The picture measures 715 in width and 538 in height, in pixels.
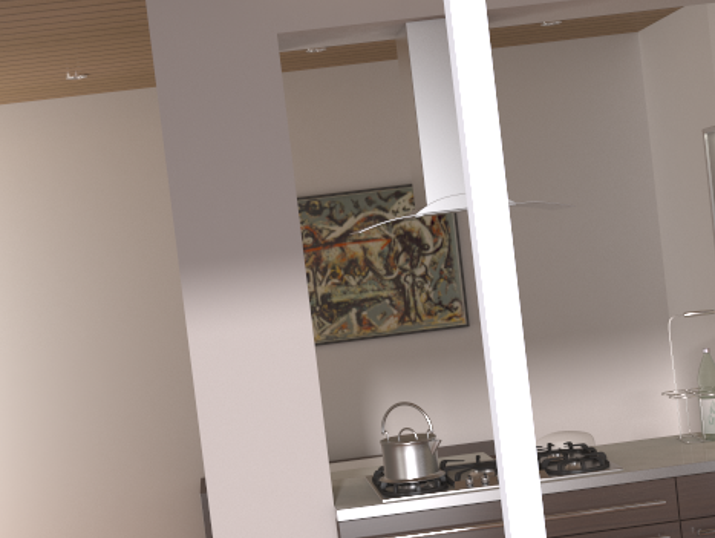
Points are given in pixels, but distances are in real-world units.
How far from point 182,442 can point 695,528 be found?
3472mm

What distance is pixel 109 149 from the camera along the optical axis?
23.6 feet

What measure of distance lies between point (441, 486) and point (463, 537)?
0.18 m

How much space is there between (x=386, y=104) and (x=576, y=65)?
1056mm

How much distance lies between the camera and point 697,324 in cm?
709

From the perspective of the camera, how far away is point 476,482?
4409 millimetres

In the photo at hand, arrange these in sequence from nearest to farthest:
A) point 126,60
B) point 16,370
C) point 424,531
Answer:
point 424,531 → point 126,60 → point 16,370

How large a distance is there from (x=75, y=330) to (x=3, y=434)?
67cm

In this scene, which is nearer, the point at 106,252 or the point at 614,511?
the point at 614,511

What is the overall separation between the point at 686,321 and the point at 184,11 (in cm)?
387

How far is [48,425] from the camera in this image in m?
7.15

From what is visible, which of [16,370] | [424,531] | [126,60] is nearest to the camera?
[424,531]

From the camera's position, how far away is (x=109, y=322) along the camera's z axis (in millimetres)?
7185

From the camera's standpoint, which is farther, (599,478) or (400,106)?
(400,106)

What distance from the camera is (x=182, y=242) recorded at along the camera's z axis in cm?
431

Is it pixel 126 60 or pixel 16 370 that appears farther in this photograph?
pixel 16 370

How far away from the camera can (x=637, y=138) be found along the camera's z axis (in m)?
7.49

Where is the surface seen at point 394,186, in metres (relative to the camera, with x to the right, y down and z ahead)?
(0.19, -0.44, 7.33)

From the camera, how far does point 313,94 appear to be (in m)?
7.30

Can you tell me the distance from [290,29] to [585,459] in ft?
5.74

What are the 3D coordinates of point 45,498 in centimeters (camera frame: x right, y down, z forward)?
(-167, 123, 715)

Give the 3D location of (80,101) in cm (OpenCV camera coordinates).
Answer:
(-147, -88, 717)

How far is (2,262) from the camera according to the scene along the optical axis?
23.4 feet
